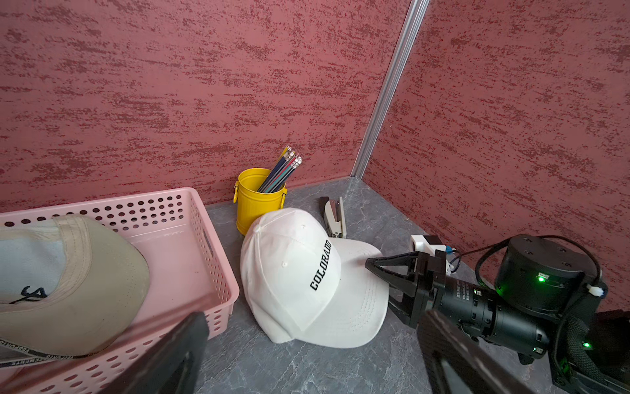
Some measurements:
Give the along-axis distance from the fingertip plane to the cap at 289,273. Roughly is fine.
15cm

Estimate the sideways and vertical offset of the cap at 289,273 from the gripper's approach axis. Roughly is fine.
3cm to the left, 13cm down

